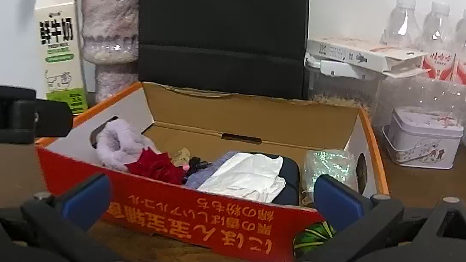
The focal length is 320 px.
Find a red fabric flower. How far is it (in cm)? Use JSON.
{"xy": [156, 166], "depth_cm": 29.3}
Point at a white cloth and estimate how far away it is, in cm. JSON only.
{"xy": [247, 176], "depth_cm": 28.4}
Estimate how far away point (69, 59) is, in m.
0.497
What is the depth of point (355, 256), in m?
0.060
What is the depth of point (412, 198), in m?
0.310
